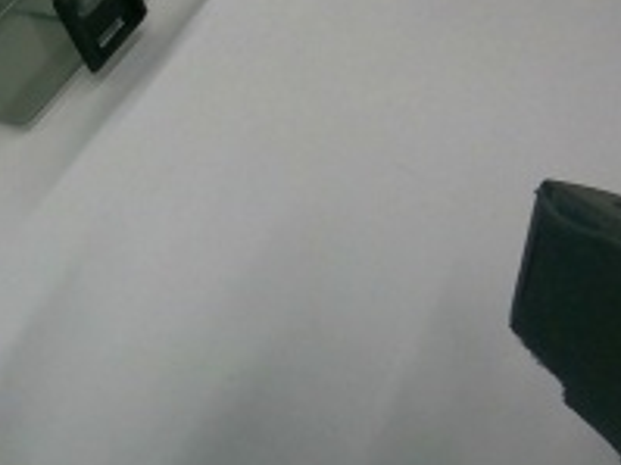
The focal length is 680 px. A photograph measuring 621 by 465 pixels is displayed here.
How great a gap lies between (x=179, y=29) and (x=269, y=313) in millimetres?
106

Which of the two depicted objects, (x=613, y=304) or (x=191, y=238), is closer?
(x=613, y=304)

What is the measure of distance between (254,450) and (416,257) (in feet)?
0.170

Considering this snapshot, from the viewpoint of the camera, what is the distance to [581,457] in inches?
4.66

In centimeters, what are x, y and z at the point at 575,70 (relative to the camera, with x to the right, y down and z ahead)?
(6.0, -3.8, 17.2)

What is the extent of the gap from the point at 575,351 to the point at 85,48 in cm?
14.9

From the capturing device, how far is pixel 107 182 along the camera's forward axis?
6.65 inches

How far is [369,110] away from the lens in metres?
0.172

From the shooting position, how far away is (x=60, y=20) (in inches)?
6.88

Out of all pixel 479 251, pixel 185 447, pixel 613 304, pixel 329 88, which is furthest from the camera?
pixel 329 88

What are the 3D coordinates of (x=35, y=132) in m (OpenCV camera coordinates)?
(-0.079, -0.029, 0.184)

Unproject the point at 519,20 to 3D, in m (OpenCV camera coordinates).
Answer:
(0.052, -0.054, 0.186)

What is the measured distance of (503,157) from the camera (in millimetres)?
159

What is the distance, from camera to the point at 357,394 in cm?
12.8

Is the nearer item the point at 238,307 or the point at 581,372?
the point at 581,372

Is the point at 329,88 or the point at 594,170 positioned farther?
the point at 329,88

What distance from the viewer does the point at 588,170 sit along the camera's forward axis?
15.4cm

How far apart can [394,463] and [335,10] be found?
13.0cm

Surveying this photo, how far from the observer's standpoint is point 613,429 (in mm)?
83

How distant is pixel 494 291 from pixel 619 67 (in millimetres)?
69

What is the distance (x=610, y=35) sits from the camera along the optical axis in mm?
178

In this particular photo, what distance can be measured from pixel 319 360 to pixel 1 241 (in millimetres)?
87

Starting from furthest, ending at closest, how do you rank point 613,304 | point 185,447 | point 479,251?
1. point 479,251
2. point 185,447
3. point 613,304
